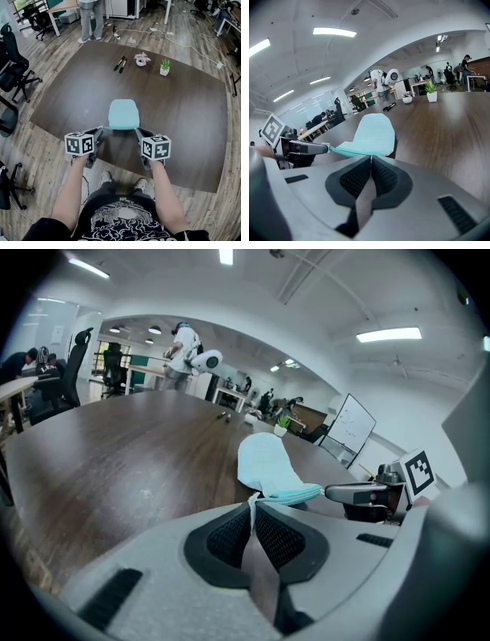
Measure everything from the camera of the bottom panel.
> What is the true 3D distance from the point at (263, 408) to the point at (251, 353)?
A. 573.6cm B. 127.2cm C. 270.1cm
C
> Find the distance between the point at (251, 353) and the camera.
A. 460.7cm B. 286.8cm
A
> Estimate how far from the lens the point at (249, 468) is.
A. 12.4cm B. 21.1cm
B
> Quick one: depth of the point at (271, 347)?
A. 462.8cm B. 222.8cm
B
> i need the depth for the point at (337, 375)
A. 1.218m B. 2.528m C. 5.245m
B
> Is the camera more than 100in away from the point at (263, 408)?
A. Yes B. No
A
